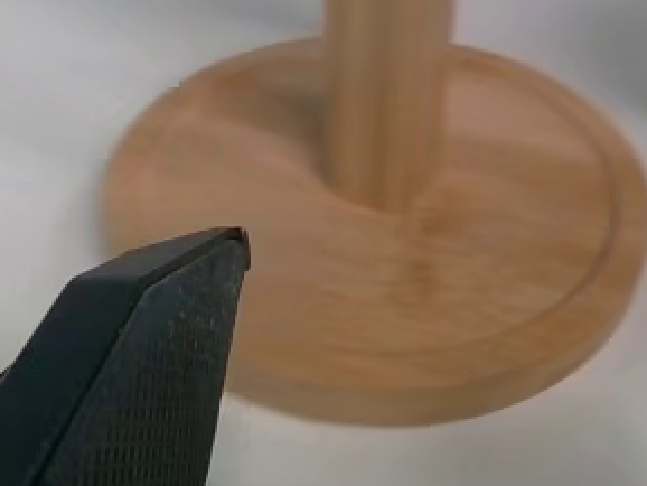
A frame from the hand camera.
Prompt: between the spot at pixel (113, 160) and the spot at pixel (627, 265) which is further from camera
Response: The spot at pixel (113, 160)

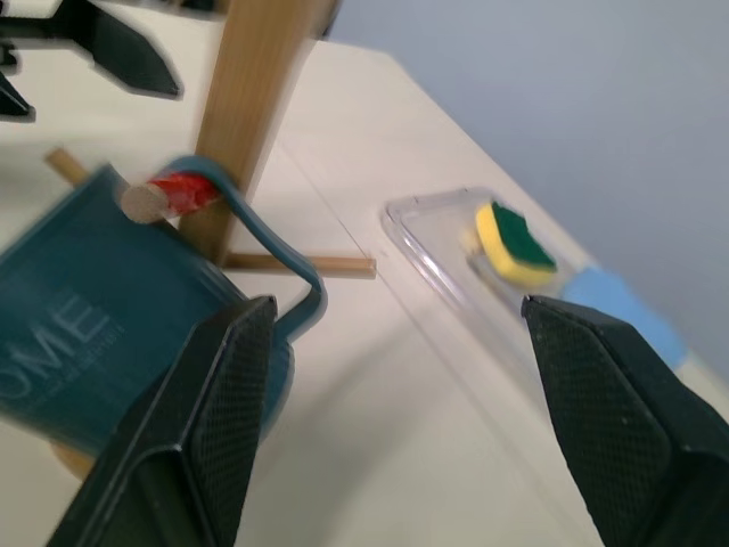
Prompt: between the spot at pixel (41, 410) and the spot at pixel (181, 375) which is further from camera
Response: The spot at pixel (41, 410)

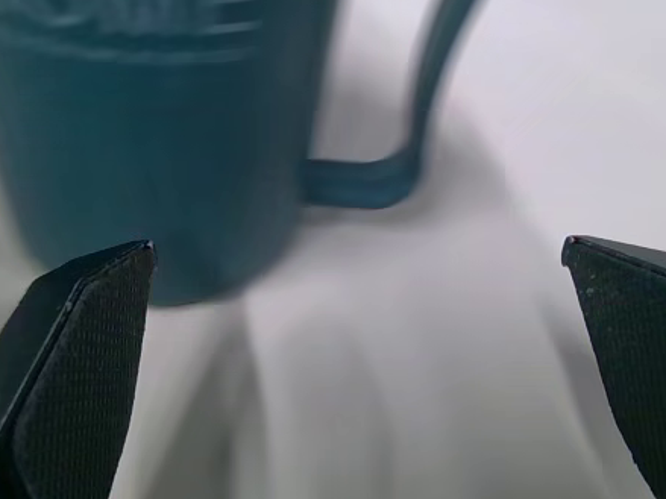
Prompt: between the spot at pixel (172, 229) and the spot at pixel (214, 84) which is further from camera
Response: The spot at pixel (172, 229)

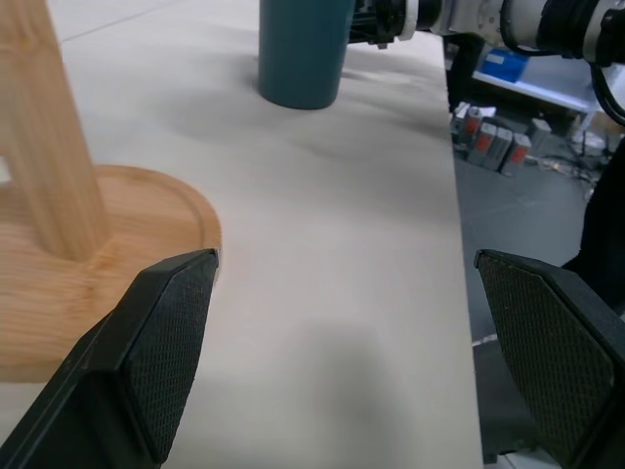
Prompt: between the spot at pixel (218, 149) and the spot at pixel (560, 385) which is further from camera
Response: The spot at pixel (218, 149)

